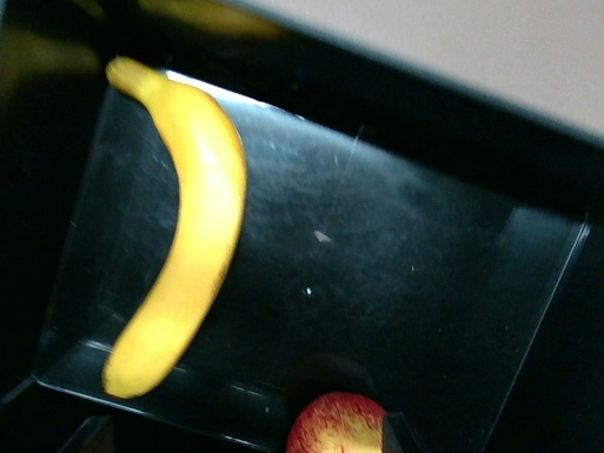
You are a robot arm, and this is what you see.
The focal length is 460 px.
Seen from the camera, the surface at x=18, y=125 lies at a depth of 0.19m.
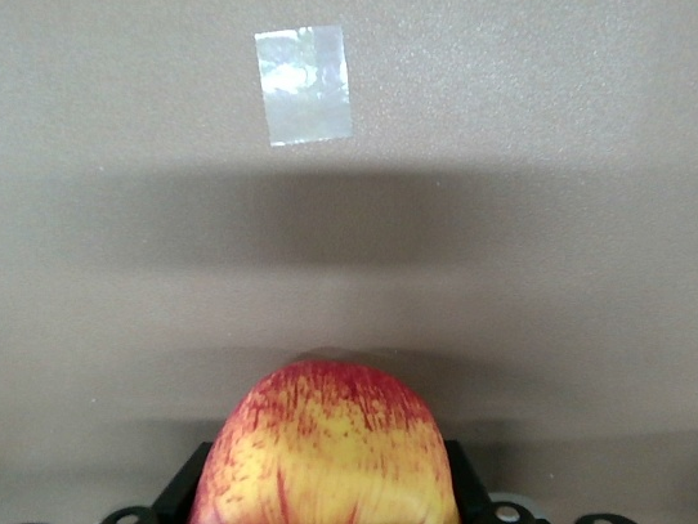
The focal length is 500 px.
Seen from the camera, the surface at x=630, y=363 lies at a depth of 0.15m.
